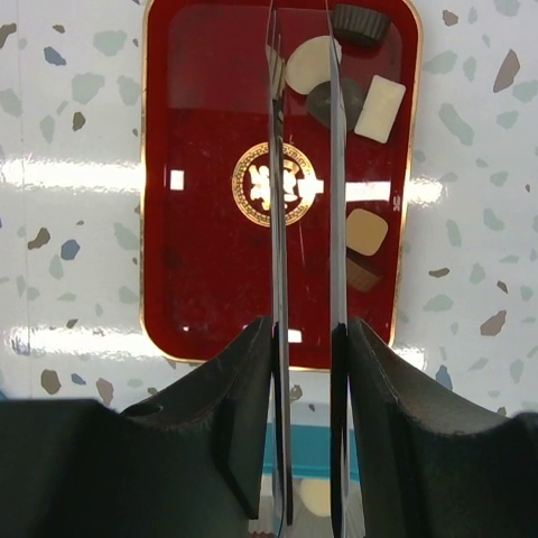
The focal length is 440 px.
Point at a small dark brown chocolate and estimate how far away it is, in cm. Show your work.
Position in the image: (363, 27)
Edges: (332, 17), (385, 33)
Apparent size = √((385 − 332)² + (33 − 17)²) = 55 px
Physical size ≈ 3.4 cm
Depth = focal length × physical size / apparent size = 440 × 3.4 / 55 = 27.2 cm
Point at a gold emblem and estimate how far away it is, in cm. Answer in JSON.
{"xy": [251, 174], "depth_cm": 29.2}
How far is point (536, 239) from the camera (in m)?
0.298
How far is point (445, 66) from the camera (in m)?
0.282
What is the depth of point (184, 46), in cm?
28.0
